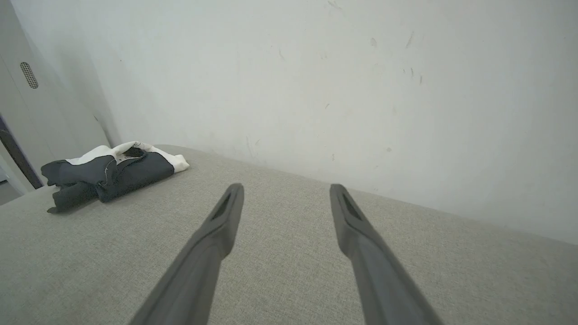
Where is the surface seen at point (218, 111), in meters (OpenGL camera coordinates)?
(-0.211, 0.155, -0.680)

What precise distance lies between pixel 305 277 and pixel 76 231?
1.071 feet

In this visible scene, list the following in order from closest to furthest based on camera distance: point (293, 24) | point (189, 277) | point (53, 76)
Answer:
1. point (189, 277)
2. point (293, 24)
3. point (53, 76)

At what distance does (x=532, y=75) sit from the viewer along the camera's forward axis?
34.1 centimetres

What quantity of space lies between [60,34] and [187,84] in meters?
0.729

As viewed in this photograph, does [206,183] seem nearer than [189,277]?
No

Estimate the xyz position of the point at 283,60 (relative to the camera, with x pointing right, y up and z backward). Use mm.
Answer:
(-9, 238, -519)

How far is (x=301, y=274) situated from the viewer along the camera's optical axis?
24.6cm

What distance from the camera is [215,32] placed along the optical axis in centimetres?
56.6

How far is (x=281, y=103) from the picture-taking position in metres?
0.571

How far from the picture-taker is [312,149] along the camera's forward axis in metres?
0.591

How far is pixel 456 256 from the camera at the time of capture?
0.281 meters

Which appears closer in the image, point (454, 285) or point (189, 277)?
point (189, 277)

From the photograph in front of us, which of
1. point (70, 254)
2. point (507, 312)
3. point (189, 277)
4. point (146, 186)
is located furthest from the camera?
point (146, 186)

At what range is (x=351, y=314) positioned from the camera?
0.209 meters

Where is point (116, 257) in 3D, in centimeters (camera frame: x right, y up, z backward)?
(-20.9, -11.6, -26.6)

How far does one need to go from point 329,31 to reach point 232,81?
29.0 centimetres

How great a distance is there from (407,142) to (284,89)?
307 millimetres

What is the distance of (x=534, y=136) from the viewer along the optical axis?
1.225ft

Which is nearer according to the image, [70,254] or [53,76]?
[70,254]

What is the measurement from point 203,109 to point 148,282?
22.20 inches

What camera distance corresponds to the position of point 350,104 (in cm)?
49.5

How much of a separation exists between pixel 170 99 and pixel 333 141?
22.35 inches
